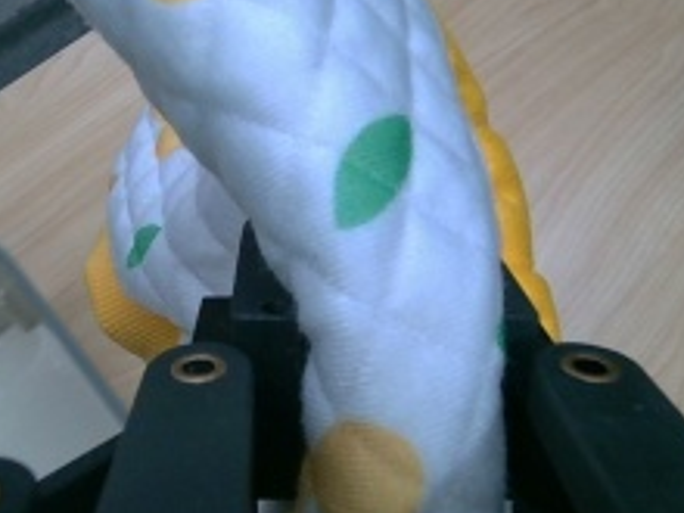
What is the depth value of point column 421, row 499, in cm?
7.3cm.
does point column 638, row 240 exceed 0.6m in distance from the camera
No
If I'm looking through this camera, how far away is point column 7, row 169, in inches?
It's roughly 17.5in from the lens.
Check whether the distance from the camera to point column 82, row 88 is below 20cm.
No
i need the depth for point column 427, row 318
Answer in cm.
Its depth is about 7.5cm.
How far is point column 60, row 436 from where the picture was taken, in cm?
Roughly 35.6cm from the viewpoint.
